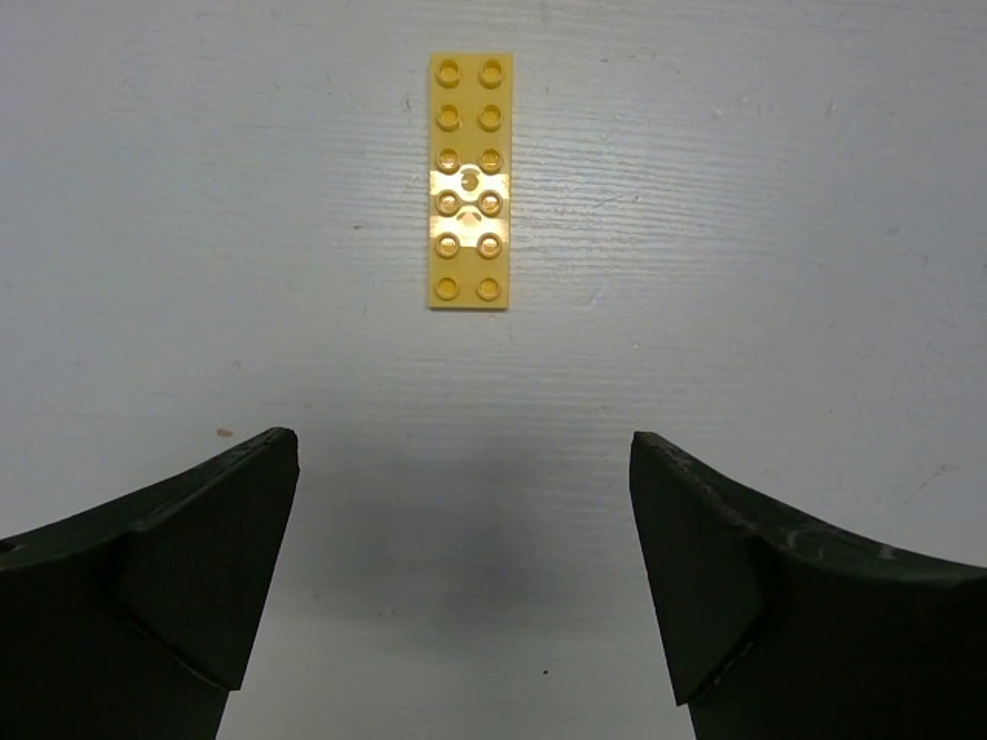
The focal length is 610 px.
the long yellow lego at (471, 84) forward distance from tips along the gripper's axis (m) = 0.15
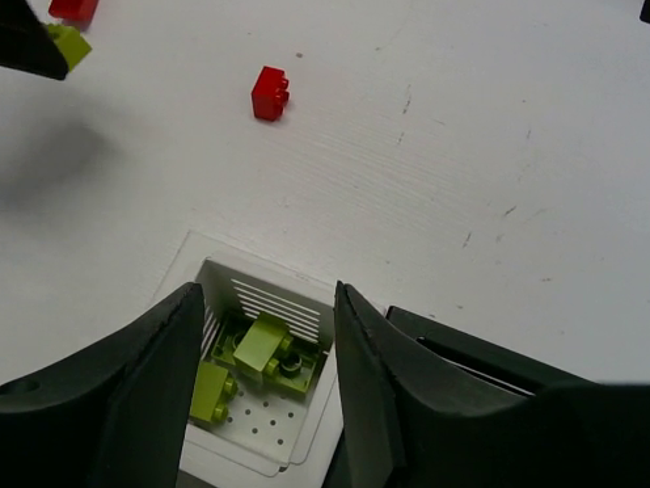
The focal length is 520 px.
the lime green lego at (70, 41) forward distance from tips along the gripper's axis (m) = 0.23
